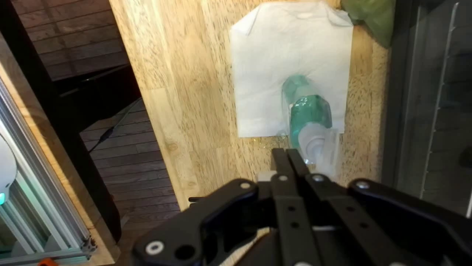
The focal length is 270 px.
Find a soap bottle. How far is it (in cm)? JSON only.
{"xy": [305, 106], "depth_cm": 25.0}
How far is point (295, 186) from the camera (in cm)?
12.1
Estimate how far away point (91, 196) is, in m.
0.549
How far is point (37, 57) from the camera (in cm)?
47.9
